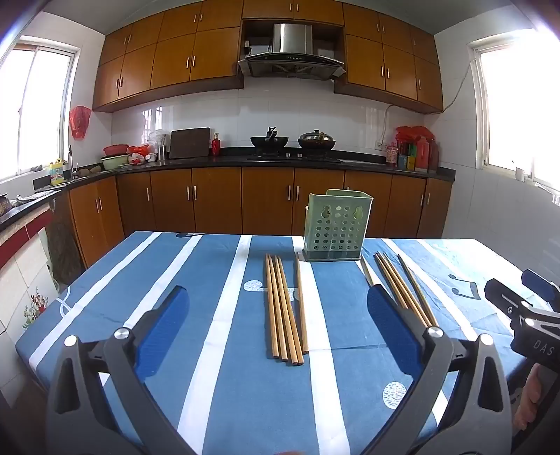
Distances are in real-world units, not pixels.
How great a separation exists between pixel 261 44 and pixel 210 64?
0.654 meters

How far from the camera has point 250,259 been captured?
0.443 metres

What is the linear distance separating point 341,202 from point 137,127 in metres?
2.418

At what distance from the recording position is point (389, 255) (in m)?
0.474

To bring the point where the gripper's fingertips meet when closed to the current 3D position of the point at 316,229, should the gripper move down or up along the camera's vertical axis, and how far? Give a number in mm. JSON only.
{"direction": "up", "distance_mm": 33}

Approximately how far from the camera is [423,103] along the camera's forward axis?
4.735ft

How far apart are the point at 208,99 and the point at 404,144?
78.89 inches

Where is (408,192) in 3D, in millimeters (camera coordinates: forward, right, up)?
(1546, 1073, 300)

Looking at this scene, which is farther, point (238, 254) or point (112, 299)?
point (238, 254)

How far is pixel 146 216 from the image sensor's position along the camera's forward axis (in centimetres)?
155.2

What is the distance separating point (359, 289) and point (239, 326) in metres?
0.214

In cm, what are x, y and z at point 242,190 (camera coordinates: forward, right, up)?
(151.4, -26.6, 27.4)

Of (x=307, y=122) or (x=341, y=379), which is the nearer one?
(x=341, y=379)

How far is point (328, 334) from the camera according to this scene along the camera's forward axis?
258 mm

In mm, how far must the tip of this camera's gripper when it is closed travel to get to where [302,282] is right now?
254

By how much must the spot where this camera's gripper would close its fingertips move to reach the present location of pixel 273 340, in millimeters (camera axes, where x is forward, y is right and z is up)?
(110, -7, -104)

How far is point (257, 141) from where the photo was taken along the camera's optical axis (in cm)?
159.8

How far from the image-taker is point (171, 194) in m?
1.497

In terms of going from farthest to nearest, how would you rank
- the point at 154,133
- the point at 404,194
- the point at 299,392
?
the point at 154,133, the point at 404,194, the point at 299,392

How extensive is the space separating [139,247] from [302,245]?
0.406m

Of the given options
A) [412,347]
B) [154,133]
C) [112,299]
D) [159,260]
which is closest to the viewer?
[412,347]

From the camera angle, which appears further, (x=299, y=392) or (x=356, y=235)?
(x=356, y=235)

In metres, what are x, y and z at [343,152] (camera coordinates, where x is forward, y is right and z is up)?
(1.964, 0.631, 0.748)

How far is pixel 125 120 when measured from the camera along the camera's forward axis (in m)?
1.739

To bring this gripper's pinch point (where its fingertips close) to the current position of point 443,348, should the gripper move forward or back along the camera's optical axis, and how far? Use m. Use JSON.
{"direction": "back", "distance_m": 0.078}

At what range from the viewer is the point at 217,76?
4.485 feet

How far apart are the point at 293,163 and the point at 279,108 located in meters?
0.773
